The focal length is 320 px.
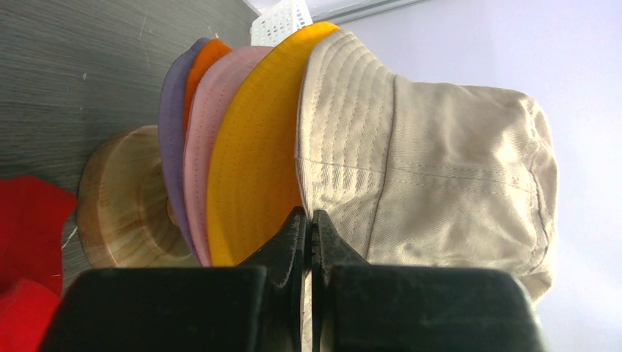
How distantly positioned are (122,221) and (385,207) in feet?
0.63

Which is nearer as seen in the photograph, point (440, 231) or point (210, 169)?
point (210, 169)

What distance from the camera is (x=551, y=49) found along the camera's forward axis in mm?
728

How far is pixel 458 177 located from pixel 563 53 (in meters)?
0.79

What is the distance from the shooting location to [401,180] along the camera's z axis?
18.4 centimetres

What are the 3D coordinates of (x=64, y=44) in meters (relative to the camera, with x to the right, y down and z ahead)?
(-0.183, -0.099, 0.232)

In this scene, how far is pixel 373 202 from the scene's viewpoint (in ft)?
0.60

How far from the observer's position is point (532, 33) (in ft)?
2.40

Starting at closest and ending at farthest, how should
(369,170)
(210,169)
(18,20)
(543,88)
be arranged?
1. (210,169)
2. (369,170)
3. (18,20)
4. (543,88)

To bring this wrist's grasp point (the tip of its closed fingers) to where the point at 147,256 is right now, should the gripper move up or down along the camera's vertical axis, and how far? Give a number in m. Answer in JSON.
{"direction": "down", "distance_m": 0.045}

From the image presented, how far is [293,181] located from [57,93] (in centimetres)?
19.3

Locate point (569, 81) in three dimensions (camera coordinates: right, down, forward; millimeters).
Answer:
(604, -226, 731)

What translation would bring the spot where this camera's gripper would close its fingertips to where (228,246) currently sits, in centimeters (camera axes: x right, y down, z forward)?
(-3.9, 1.7, 1.0)

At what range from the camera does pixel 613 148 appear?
2.404 feet

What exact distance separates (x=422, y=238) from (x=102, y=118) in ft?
0.85

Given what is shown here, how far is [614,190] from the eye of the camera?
745 millimetres

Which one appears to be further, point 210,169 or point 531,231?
point 531,231

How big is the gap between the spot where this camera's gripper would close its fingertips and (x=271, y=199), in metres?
0.02

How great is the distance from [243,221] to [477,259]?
0.459ft

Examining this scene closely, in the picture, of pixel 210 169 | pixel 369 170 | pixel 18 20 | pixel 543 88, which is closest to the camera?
pixel 210 169

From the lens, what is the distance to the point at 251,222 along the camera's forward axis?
0.16 meters

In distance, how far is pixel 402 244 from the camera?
0.593 feet

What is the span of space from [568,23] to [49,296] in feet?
3.28

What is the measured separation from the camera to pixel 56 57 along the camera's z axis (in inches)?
8.86

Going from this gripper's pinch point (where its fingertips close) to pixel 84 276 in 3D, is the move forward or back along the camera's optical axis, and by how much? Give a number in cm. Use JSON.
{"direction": "back", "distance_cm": 11.5}

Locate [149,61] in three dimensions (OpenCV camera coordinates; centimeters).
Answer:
(-16.3, -11.7, 31.8)
